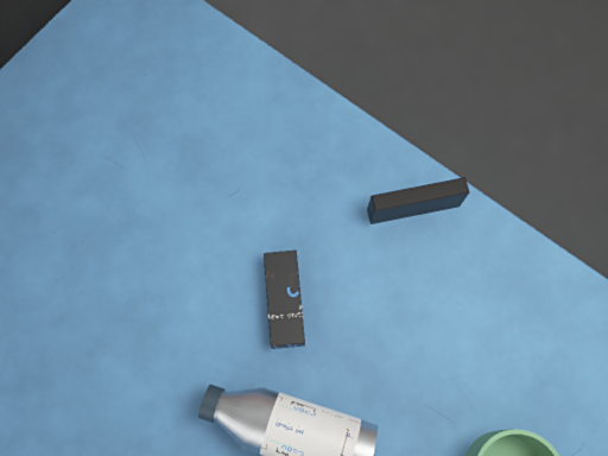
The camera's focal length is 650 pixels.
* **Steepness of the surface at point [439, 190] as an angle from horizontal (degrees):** 1 degree
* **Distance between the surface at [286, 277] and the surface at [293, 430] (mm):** 138 millimeters
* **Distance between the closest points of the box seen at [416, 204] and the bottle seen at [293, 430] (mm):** 178 millimeters
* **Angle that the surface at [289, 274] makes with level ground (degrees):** 0 degrees
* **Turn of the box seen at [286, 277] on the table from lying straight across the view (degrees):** 85 degrees
